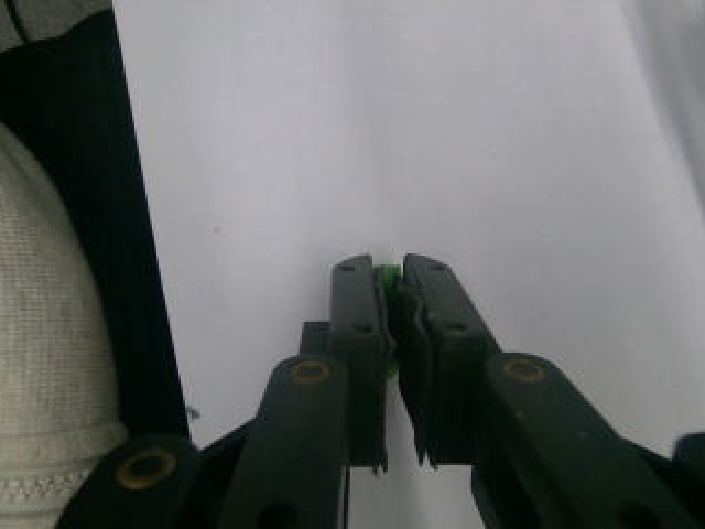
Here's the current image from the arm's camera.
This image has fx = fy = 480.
Of the pair the surface at 437,391 and the surface at 662,329, the one farther out is the surface at 662,329.
The surface at 512,95 has a depth from the camera of 118 mm.
Between the surface at 36,358 and the surface at 371,439, the object deeper in the scene is the surface at 36,358.
The depth of the surface at 432,150 is 118 mm.
The distance from the camera to the surface at 578,122 is 117 mm.
